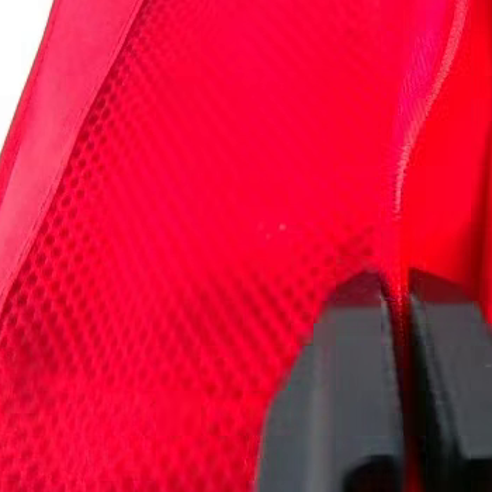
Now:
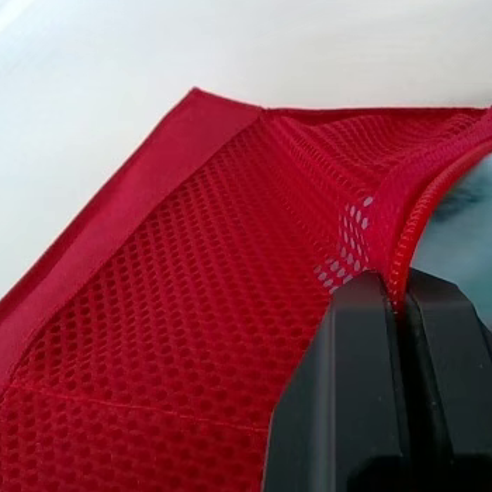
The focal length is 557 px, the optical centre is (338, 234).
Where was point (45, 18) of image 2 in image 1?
out of view
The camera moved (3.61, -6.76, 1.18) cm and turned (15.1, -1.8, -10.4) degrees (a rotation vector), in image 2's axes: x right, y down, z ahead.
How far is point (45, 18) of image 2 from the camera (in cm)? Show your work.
Match in image 1: out of view, so can't triangulate
Depth: about 43.9 cm
